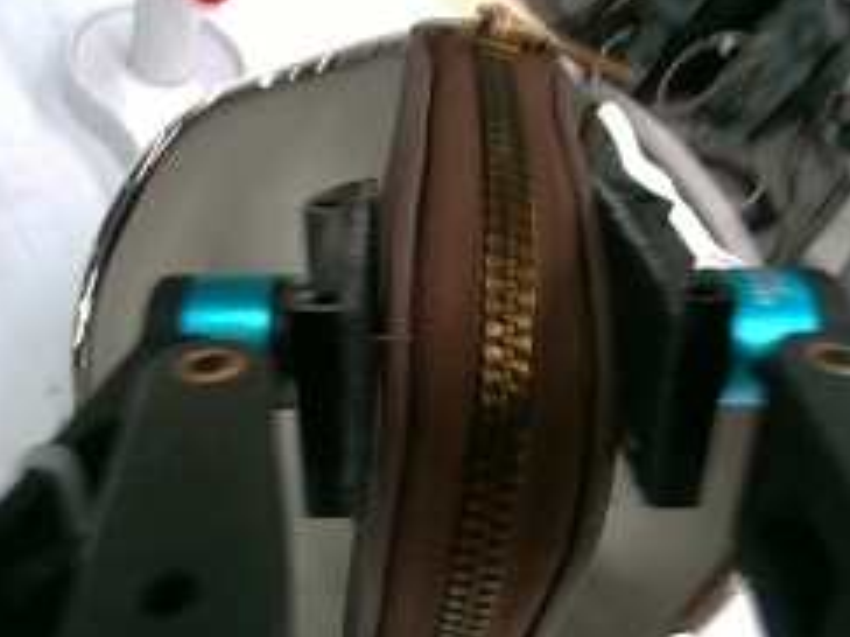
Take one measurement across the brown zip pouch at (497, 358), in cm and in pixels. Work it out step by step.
True size ≈ 2.8 cm
Endpoints: (383, 349), (609, 368)
Apparent size = √((609 - 383)² + (368 - 349)²) = 227 px
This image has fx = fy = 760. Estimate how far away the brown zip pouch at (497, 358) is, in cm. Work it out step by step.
Distance from the camera = focal length × true size / apparent size = 760 × 2.8 / 227 = 9.4 cm
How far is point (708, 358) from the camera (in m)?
0.085
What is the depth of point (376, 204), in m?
0.105
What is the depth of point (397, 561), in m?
0.092
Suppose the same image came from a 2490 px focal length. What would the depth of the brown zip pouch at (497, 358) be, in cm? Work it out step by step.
Distance from the camera = focal length × true size / apparent size = 2490 × 2.8 / 227 = 30.7 cm
